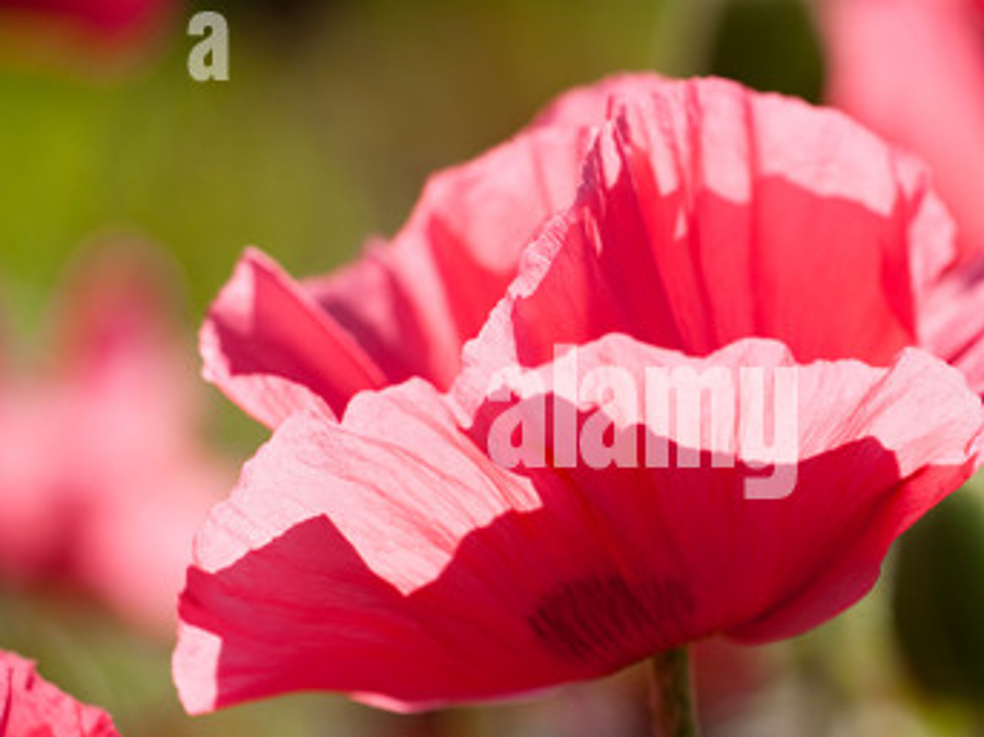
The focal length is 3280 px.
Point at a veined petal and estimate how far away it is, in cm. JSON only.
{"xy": [549, 531], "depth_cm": 41.6}
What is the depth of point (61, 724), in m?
0.411
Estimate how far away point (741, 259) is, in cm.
42.7
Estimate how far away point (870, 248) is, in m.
0.435
